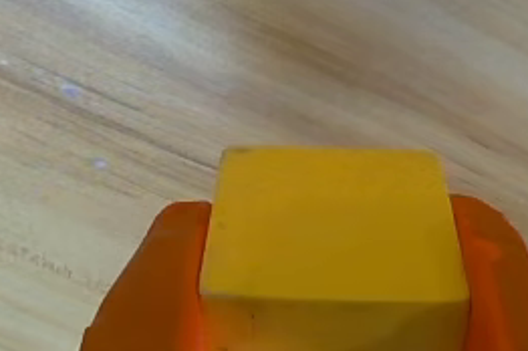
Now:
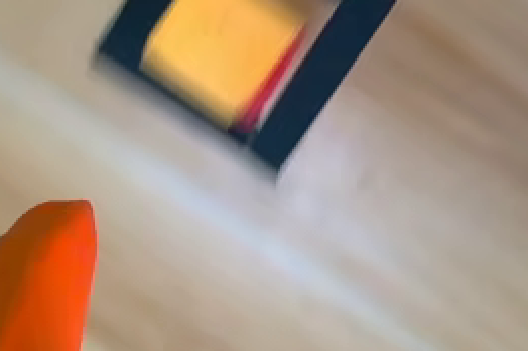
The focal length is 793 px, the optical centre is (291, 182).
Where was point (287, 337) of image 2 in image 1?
out of view
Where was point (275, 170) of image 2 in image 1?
out of view
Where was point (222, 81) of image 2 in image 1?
out of view
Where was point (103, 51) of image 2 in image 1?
out of view
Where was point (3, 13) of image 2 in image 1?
out of view
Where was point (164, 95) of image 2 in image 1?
out of view
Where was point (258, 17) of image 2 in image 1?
out of view
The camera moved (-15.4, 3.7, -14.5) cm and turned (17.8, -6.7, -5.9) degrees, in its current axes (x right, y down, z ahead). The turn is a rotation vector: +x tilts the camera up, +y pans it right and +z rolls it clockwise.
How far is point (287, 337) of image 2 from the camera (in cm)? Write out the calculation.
In image 1: out of view, so can't triangulate
Depth by eye ≈ 38.4 cm
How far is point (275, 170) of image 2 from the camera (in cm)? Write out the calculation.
In image 1: out of view, so can't triangulate
Depth by eye ≈ 36.6 cm
